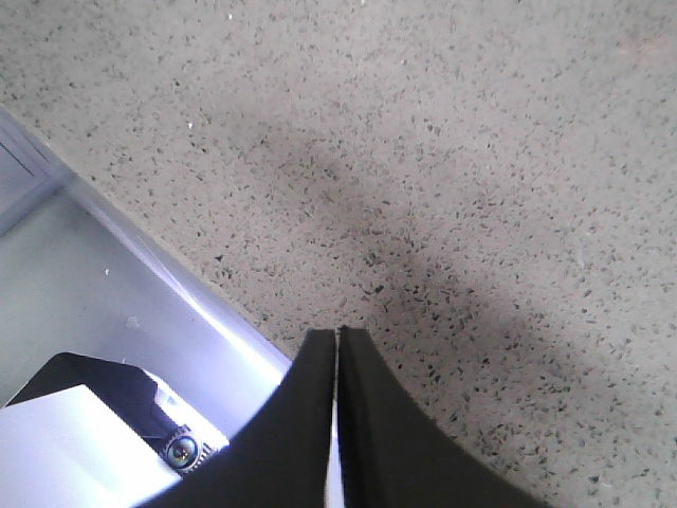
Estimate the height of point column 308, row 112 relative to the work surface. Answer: Approximately 0.0 cm
